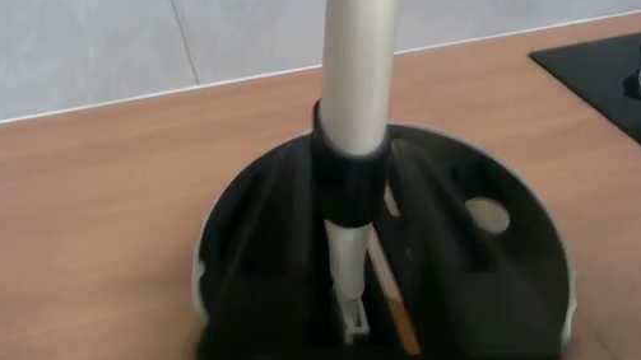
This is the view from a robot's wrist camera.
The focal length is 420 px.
**Question:** Please tell me the depth of pixel (82, 251) as seen from the camera.
A. 824 millimeters
B. 569 millimeters
C. 393 millimeters
**Answer:** C.

**Question:** is the camera less than 210 millimeters away from pixel (581, 347)
A. No
B. Yes
**Answer:** A.

**Question:** Of pixel (190, 130) and pixel (635, 332), which has the smaller depth?
A. pixel (635, 332)
B. pixel (190, 130)
**Answer:** A.

**Question:** depth from camera for pixel (203, 71)
A. 643 millimeters
B. 1309 millimeters
C. 2665 millimeters
**Answer:** A.

**Question:** In the actual world, pixel (584, 202) is how far from pixel (82, 251)?
A. 783 millimeters
B. 499 millimeters
C. 1227 millimeters
**Answer:** B.

**Question:** Pixel (563, 3) or pixel (584, 202), which one's closer?
A. pixel (563, 3)
B. pixel (584, 202)
**Answer:** B.

